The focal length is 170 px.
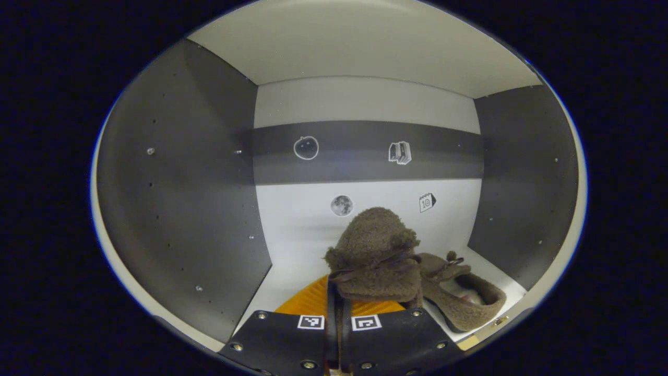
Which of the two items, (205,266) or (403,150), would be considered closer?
(205,266)

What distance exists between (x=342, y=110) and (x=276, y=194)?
254 millimetres

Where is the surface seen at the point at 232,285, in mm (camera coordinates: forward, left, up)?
(205, 179, -191)

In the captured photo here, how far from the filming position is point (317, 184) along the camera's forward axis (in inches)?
14.01

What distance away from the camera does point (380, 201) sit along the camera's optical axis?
36.9cm

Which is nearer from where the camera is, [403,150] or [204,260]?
[204,260]

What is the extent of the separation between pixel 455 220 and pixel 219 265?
0.573m

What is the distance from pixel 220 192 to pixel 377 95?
1.274 feet

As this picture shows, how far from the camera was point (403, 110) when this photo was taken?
324 millimetres

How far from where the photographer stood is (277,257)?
393 millimetres

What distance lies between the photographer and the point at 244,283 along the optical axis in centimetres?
24.5

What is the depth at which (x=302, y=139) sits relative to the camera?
333 millimetres

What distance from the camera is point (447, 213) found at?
1.257 feet

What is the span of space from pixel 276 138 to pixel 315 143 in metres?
0.088

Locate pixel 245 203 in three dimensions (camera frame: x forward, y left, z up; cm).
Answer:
(30.7, 18.2, -3.2)

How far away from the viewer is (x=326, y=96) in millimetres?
313

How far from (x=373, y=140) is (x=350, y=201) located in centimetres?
16.1

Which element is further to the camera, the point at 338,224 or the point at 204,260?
the point at 338,224

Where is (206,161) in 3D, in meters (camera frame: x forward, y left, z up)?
(0.190, 0.188, 0.047)

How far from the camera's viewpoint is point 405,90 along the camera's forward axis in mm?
312

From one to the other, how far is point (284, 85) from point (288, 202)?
309 mm
